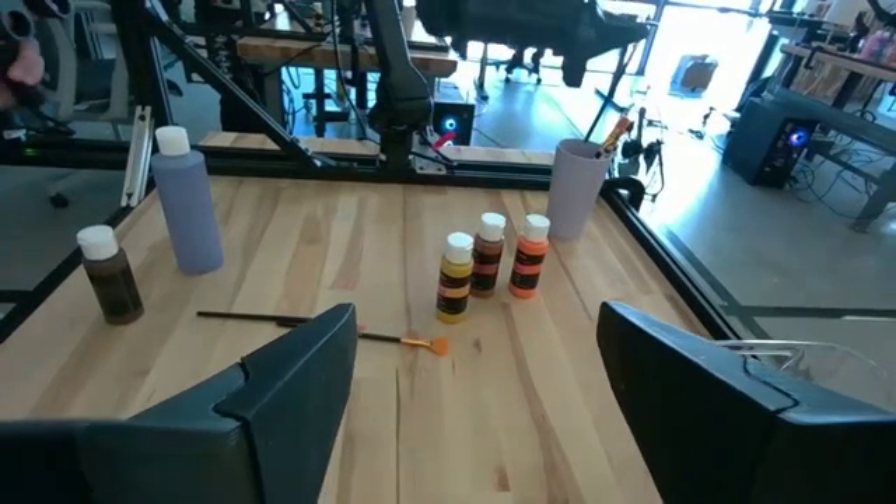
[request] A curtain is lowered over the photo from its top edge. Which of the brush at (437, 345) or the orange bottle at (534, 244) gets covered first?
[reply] The orange bottle
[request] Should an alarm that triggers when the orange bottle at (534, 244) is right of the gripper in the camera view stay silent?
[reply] No
